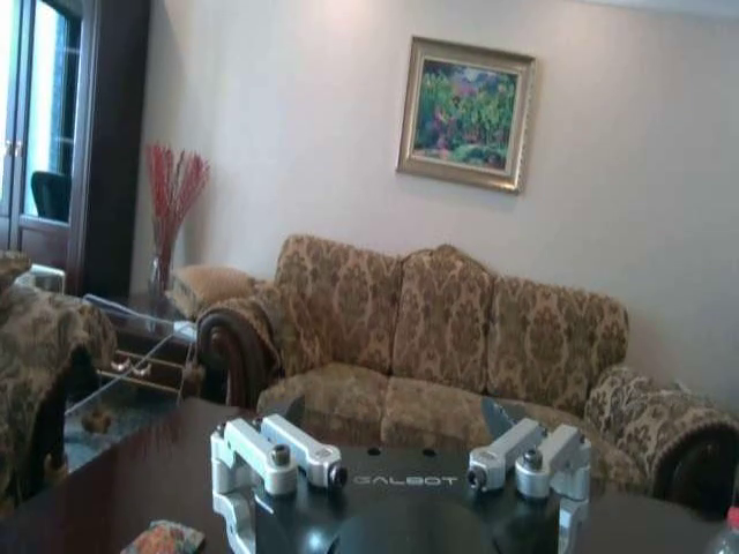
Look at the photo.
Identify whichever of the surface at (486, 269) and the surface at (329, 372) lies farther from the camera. surface at (486, 269)
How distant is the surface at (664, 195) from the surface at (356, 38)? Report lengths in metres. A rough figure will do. 2.1
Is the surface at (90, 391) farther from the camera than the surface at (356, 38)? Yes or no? no
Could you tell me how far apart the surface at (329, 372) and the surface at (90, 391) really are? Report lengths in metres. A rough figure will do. 1.0
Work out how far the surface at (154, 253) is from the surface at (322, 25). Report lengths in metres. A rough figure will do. 1.6
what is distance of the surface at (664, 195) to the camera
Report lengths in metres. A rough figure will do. 2.3
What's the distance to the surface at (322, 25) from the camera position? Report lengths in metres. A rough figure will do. 2.5
